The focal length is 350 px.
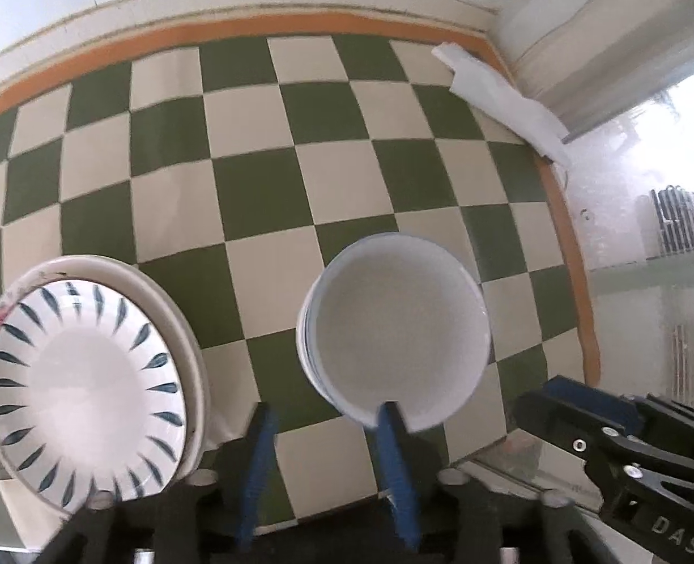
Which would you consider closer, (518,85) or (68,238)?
(68,238)

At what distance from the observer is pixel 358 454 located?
10.25 inches

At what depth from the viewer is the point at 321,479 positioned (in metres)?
0.25

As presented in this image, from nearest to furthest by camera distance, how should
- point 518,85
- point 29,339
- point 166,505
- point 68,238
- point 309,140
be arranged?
point 166,505 < point 29,339 < point 68,238 < point 309,140 < point 518,85

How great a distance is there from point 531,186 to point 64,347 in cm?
49.5

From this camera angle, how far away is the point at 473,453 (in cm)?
29.0

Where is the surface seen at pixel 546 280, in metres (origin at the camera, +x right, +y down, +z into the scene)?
(0.228, -0.007, 0.352)

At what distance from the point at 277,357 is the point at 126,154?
0.22m

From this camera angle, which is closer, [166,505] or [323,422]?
[166,505]

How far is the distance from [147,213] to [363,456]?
0.881 feet

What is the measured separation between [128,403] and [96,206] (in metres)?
0.17

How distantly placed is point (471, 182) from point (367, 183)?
119 mm

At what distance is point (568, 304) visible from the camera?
35.9 centimetres

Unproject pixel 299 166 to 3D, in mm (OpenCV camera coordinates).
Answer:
(-40, -101, 290)

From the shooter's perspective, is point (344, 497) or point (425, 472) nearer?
point (425, 472)

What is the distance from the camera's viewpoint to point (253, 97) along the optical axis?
0.29 meters

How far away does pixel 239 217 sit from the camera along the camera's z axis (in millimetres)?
267

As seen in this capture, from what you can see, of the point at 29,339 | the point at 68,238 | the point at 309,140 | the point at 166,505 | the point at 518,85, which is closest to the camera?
the point at 166,505

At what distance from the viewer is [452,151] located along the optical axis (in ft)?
1.12

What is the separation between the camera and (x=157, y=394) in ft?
0.67

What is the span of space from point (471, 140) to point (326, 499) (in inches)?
15.31

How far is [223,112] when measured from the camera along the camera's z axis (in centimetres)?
27.9

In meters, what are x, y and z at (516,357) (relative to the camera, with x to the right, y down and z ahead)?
(0.175, 0.074, 0.321)
